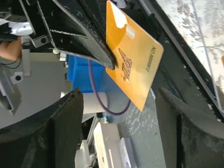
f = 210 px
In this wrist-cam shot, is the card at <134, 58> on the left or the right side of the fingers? right
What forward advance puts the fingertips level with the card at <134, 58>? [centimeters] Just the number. 1.5
